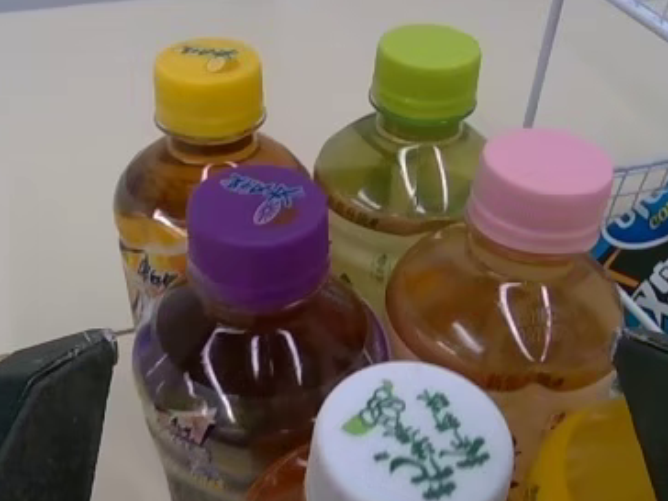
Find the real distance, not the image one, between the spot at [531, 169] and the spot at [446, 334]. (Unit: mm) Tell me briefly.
I get 43 mm.
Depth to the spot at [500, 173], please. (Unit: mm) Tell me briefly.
Depth: 148 mm.
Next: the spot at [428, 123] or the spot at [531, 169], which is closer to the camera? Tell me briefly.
Looks like the spot at [531, 169].
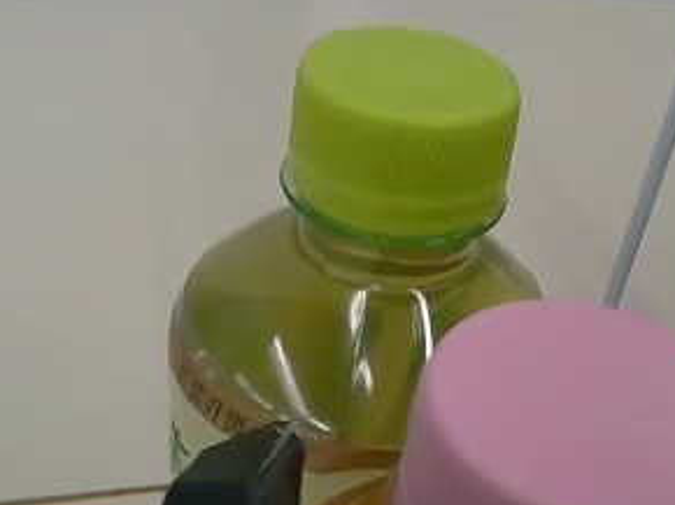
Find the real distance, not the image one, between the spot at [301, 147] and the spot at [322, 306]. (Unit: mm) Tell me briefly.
I get 22 mm.
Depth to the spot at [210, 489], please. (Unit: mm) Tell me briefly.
Depth: 81 mm.
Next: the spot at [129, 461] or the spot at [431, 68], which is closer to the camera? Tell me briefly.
Looks like the spot at [431, 68].
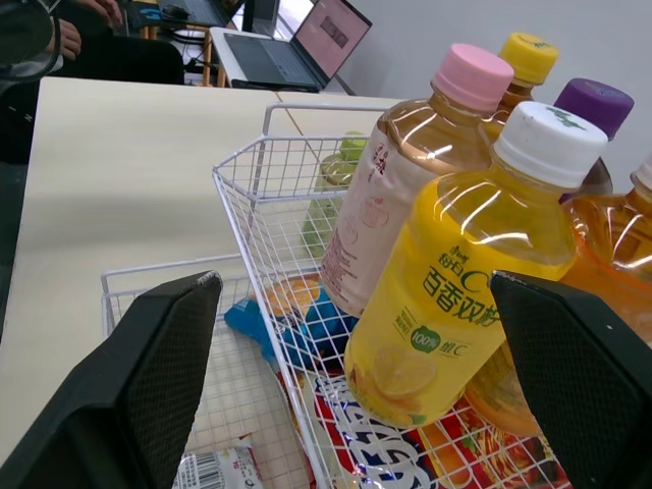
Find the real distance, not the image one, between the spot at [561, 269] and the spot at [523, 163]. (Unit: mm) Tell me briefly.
I get 43 mm.
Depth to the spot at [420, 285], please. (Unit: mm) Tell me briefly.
Depth: 161 mm.
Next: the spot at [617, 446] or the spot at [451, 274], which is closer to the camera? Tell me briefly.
Looks like the spot at [617, 446].
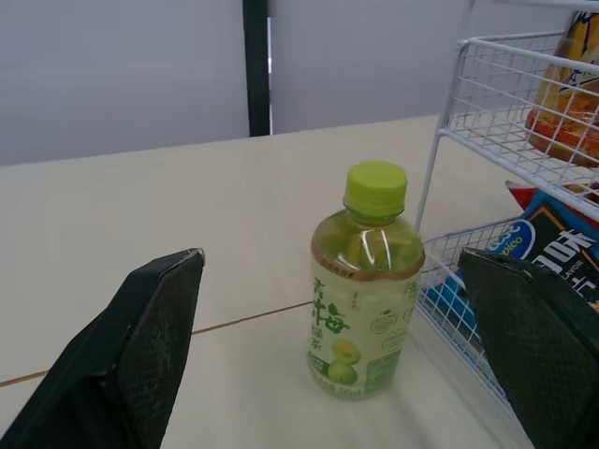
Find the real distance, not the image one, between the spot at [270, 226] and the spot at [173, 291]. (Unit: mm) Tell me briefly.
I get 339 mm.
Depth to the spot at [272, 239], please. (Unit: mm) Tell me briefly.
Depth: 397 mm.
